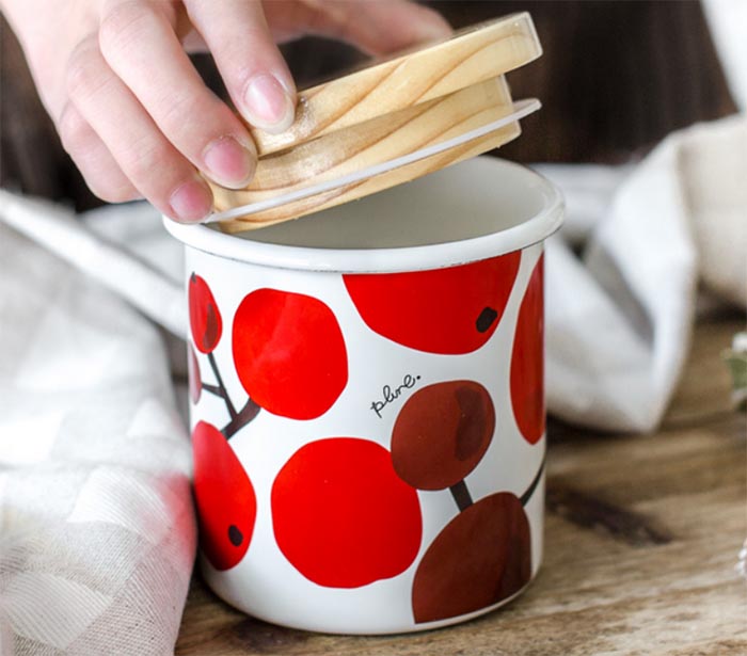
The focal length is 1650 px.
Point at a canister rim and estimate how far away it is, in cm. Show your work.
Location: (387, 254)
Edge pixels: (176, 238), (560, 222)
Span in the image = sqrt((560 - 176)^2 + (238 - 222)^2) = 384 px
True span ≈ 10.4 cm
Distance = focal length * true span / span in the image = 1650 * 10.4 / 384 = 44.7 cm
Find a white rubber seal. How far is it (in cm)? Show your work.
Location: (379, 169)
Edge pixels: (206, 220), (539, 108)
Span in the image = sqrt((539 - 206)^2 + (220 - 108)^2) = 351 px
True span ≈ 9.2 cm
Distance = focal length * true span / span in the image = 1650 * 9.2 / 351 = 43.2 cm
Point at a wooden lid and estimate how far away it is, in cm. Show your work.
Location: (386, 122)
Edge pixels: (217, 211), (537, 42)
Span in the image = sqrt((537 - 217)^2 + (211 - 42)^2) = 362 px
True span ≈ 9.4 cm
Distance = focal length * true span / span in the image = 1650 * 9.4 / 362 = 42.8 cm
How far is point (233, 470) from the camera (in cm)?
47.5
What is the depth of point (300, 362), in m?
0.45
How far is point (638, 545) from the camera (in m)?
0.52
